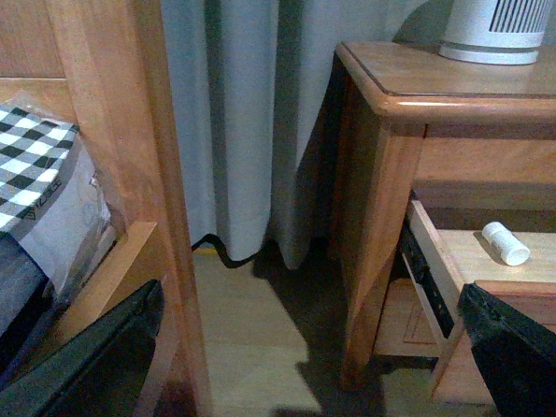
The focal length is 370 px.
- Is the separation between the checked cloth near (24,148) and the tool tip below 10 cm? Reply YES or NO.
- NO.
